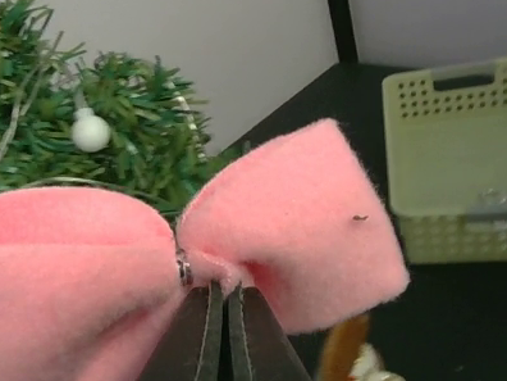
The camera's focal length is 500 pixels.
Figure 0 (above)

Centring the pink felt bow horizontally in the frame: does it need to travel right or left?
right
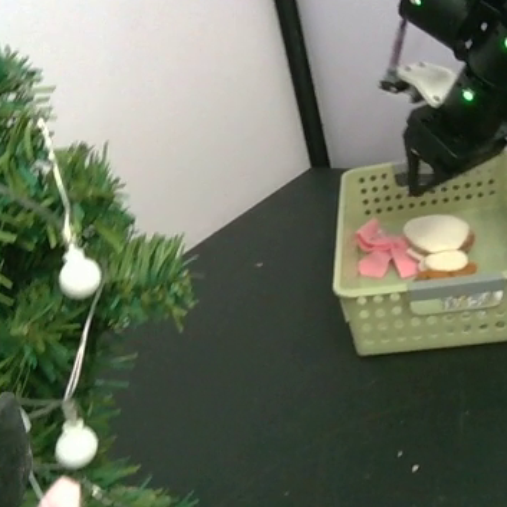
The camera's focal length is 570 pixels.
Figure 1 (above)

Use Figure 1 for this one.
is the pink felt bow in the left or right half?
right
